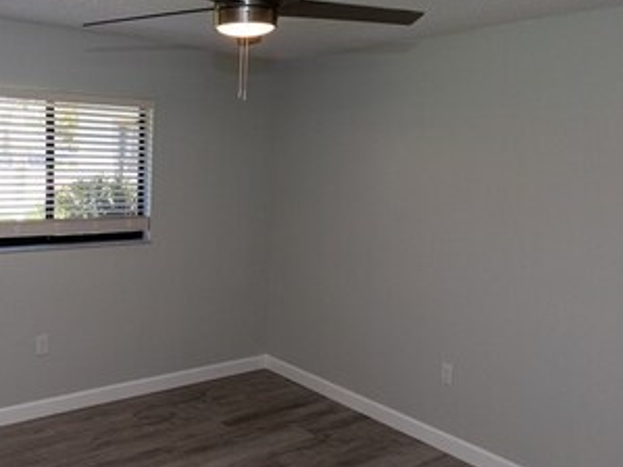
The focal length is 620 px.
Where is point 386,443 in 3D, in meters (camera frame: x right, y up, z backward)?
(0.40, -1.23, -3.85)

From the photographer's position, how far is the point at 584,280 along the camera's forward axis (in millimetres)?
3282

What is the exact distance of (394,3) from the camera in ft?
9.61

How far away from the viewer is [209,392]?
430cm

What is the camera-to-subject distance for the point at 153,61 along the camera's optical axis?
3880 mm

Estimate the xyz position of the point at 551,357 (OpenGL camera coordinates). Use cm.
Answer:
(115, -61, -342)

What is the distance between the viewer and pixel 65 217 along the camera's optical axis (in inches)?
142

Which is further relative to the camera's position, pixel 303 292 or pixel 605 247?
pixel 303 292

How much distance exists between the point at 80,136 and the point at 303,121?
1.63m

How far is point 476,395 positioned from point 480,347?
0.27m

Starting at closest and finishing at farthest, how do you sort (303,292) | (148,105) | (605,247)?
(605,247), (148,105), (303,292)

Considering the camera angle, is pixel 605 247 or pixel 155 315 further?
pixel 155 315

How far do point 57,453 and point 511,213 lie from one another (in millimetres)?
2755

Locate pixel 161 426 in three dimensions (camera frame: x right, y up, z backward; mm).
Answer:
(-930, -1179, -3694)

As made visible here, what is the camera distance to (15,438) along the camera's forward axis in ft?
10.8

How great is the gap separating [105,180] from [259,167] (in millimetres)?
1266

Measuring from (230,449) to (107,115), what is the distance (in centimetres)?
215

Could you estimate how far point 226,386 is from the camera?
4.45 m

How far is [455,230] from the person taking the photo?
12.3ft

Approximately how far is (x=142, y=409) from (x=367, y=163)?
216 cm

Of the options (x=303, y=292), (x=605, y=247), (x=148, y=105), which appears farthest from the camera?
(x=303, y=292)

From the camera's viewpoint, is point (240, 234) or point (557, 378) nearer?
point (557, 378)

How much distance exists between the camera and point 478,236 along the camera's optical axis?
365 cm
